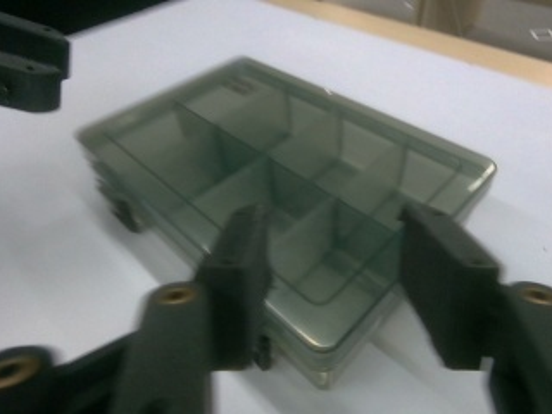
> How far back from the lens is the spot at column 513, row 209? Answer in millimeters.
220 mm.
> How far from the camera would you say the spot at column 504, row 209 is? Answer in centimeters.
22.1 cm.
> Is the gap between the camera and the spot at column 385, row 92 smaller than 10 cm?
No.
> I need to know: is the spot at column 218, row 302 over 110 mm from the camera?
No.
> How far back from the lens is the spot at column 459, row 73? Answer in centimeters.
33.3 cm.
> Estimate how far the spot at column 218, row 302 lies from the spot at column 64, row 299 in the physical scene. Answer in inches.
6.8 in.
